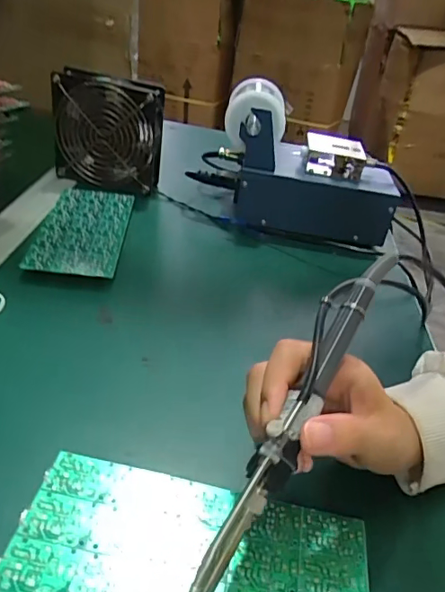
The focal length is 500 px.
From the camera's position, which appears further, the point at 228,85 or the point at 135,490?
the point at 228,85

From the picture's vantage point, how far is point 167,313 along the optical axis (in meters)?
0.450

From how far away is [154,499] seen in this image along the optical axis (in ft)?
0.879

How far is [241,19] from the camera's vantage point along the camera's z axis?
1894 millimetres

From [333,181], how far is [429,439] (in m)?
0.340

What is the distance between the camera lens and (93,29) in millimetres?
776

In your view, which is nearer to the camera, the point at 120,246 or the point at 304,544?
the point at 304,544

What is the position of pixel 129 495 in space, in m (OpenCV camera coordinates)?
(-0.050, 0.108, 0.268)

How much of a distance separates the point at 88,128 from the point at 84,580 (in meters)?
0.487

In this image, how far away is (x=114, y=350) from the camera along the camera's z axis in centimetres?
41.0

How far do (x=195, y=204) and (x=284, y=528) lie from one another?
43.1cm

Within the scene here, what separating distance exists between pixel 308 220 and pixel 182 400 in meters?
0.269

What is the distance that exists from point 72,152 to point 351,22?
62.46 inches

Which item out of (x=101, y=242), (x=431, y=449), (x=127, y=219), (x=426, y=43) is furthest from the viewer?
(x=426, y=43)

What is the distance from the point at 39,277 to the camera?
43.7 centimetres

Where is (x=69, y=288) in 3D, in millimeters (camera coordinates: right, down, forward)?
(-132, -6, 439)

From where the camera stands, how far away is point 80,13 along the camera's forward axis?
0.748 meters

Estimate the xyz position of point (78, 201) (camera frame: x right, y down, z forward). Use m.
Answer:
(-0.155, -0.102, 0.556)

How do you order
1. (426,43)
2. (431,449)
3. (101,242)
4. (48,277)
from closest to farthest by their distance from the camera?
1. (431,449)
2. (48,277)
3. (101,242)
4. (426,43)

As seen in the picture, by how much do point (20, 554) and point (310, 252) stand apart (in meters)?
0.415

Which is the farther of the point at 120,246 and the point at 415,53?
the point at 415,53

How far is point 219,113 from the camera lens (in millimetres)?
2384

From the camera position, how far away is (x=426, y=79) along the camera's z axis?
192.3 centimetres
